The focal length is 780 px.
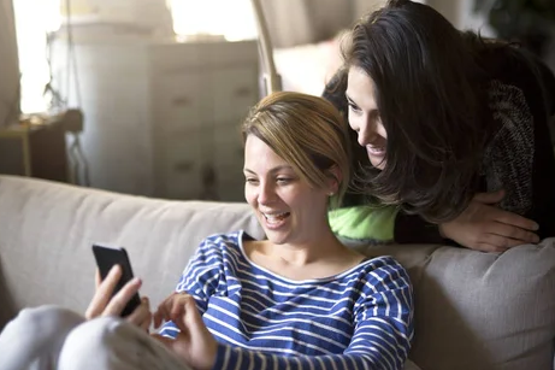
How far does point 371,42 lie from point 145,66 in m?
1.47

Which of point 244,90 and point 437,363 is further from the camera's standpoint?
point 244,90

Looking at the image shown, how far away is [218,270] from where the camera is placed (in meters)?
1.30

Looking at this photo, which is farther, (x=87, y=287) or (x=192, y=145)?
(x=192, y=145)

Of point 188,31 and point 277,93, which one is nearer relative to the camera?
point 277,93

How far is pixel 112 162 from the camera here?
8.17ft

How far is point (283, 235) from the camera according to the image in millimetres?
1233

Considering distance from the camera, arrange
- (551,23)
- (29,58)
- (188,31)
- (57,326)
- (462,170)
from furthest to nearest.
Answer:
(551,23) → (188,31) → (29,58) → (462,170) → (57,326)

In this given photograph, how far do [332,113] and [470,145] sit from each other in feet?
0.74

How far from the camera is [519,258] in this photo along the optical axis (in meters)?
1.23

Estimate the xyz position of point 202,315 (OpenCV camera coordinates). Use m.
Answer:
(-0.12, 0.21, 1.28)

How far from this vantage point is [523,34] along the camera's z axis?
375cm

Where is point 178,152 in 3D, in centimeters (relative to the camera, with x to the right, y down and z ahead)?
(-33, -11, 263)

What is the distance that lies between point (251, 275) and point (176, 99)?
4.57 feet

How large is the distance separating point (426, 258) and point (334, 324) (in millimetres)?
239

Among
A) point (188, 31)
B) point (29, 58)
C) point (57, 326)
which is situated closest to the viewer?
point (57, 326)

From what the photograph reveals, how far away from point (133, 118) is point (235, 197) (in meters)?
0.47

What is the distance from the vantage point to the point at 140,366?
2.96 ft

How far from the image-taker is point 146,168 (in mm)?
2541

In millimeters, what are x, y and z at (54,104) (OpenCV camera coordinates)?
(-659, -239, 2302)

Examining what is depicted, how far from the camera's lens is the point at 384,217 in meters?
1.36

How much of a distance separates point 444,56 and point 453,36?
6 centimetres

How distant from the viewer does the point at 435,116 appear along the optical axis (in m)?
1.12
